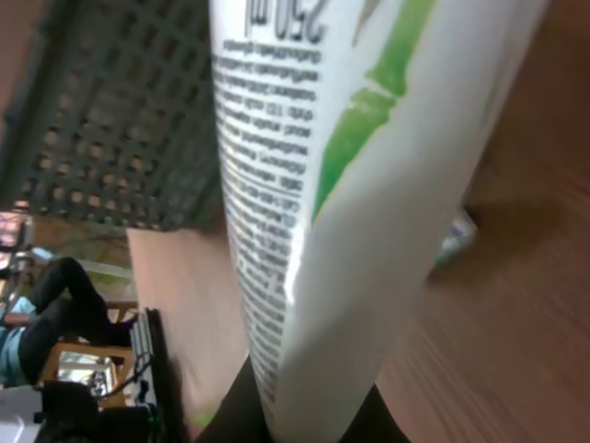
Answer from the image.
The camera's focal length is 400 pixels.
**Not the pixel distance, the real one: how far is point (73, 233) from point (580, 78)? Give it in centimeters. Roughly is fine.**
233 centimeters.

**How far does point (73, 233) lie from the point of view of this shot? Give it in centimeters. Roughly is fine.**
213 centimeters.

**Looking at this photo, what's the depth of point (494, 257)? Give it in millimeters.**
273 millimeters.

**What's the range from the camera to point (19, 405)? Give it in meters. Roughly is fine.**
0.42 meters.

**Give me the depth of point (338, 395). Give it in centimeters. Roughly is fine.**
7 centimeters.

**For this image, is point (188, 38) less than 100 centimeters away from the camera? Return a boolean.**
True

